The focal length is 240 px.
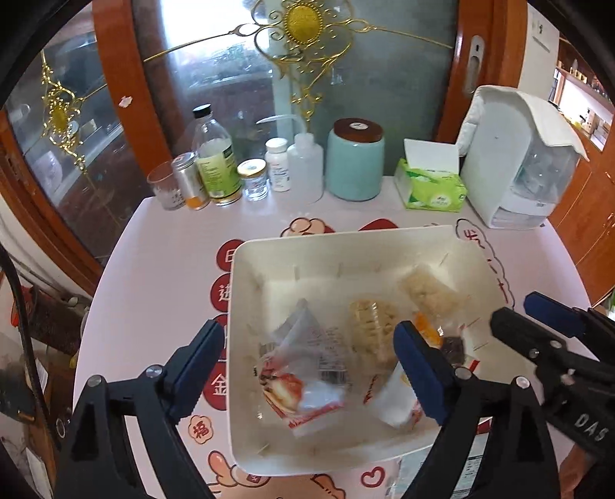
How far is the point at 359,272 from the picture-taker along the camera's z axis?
1.097 ft

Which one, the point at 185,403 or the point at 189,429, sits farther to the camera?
the point at 189,429

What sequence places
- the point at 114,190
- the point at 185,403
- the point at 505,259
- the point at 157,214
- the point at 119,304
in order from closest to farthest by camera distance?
1. the point at 185,403
2. the point at 119,304
3. the point at 505,259
4. the point at 157,214
5. the point at 114,190

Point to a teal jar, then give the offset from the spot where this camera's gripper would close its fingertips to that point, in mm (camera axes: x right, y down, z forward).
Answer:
(356, 159), offset (83, -201, 230)

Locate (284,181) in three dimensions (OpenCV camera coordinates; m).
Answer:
(-0.042, -0.150, 0.433)

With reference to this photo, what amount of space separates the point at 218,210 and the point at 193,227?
59mm

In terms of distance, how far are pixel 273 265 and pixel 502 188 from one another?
0.422m

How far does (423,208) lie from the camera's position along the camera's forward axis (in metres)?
0.411

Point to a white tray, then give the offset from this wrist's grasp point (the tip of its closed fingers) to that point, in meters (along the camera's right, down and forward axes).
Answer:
(346, 240), offset (0.048, -0.059, 0.148)

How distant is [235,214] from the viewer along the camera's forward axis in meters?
0.425

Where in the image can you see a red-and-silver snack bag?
[304, 378]

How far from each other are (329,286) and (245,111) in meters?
0.362

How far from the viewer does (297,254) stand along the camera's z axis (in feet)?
0.959

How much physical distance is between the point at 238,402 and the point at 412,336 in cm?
16.9

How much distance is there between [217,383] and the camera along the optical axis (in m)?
0.253

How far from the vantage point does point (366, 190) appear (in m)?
0.415

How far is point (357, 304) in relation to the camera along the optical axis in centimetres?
28.5

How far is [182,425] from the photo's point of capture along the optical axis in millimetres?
215

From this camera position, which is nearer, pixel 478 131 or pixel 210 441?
pixel 210 441

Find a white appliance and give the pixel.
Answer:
[511, 161]

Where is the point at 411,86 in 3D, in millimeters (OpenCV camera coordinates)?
(212, -350, 344)

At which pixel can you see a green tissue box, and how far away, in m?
(432,188), 0.377 m
